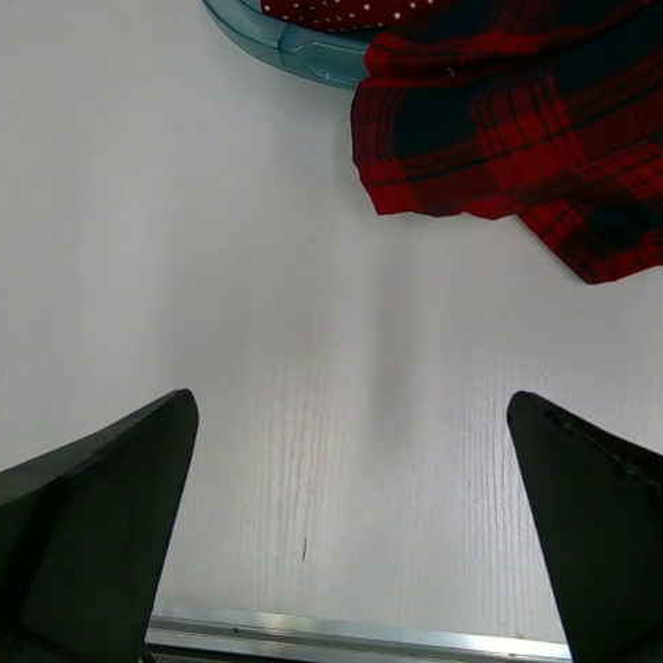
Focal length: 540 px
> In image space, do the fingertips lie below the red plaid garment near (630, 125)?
Yes.
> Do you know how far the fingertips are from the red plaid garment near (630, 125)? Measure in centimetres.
The gap is 14.5 cm.
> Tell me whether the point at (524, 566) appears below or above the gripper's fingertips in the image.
In the image, the point at (524, 566) is below the gripper's fingertips.
